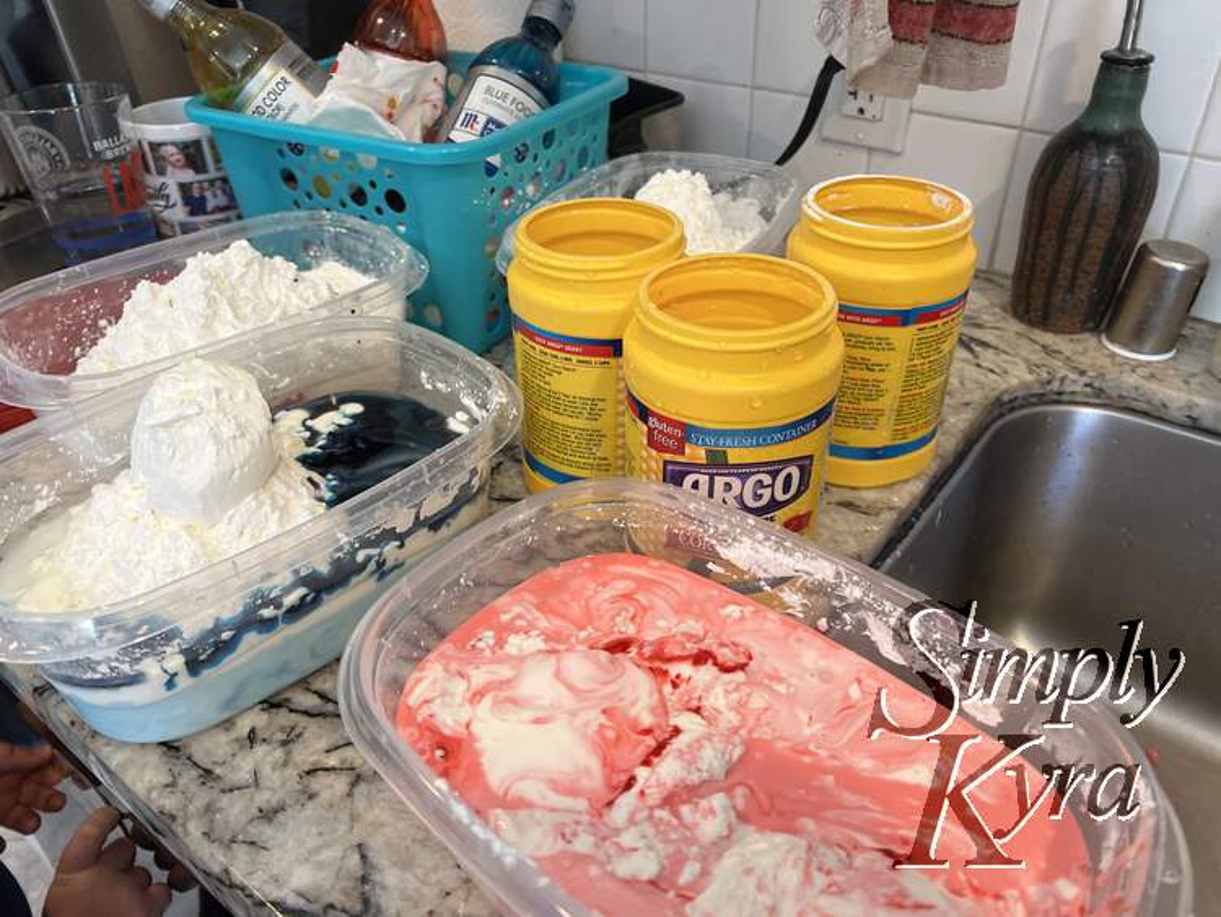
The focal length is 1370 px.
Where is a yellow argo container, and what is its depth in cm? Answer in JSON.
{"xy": [889, 313], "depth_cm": 77.0}
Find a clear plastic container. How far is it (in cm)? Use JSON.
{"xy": [705, 163], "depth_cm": 99.1}
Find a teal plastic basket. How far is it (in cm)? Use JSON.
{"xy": [428, 188], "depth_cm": 87.1}
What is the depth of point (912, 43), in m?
0.852
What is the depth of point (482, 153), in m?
0.860
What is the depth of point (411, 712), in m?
0.660
